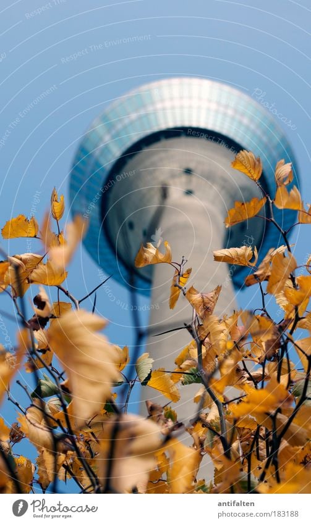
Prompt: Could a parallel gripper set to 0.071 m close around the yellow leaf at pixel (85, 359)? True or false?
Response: true

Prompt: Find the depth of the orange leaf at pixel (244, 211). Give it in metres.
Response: 0.530 m

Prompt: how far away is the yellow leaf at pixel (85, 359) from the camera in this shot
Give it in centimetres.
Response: 43.1 cm

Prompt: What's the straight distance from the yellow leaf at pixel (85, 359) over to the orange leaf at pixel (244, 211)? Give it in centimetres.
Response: 18.0 cm

